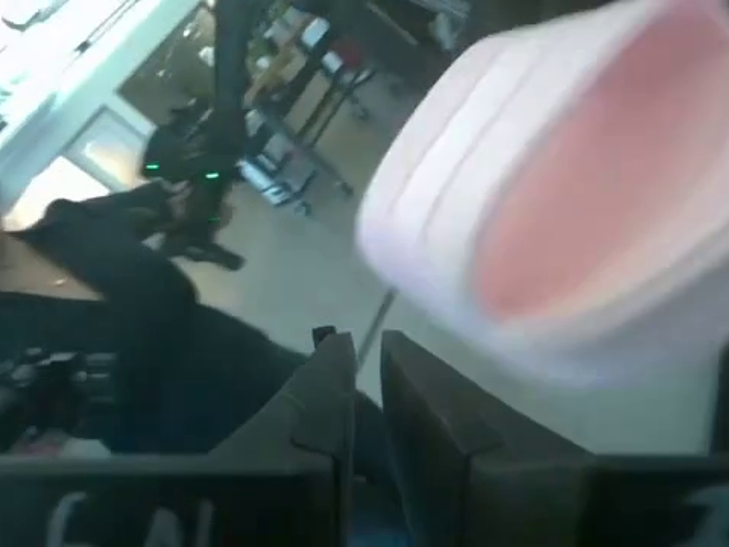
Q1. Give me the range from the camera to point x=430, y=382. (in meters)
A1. 0.08 metres

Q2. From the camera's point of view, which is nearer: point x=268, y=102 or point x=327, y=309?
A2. point x=327, y=309

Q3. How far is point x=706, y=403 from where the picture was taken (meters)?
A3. 0.36 metres

